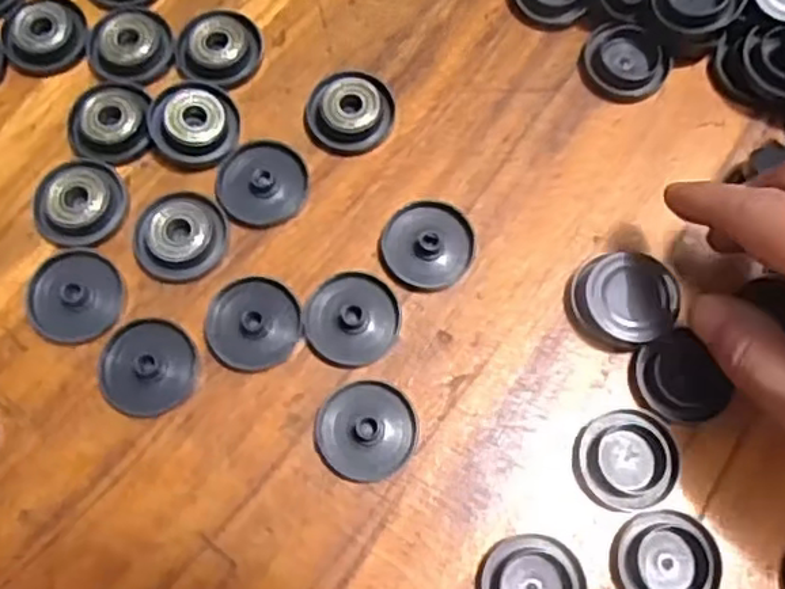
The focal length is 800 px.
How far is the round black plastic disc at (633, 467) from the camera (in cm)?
26.8
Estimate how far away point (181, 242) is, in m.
0.279
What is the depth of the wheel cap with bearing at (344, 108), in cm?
30.1
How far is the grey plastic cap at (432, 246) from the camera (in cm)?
28.9
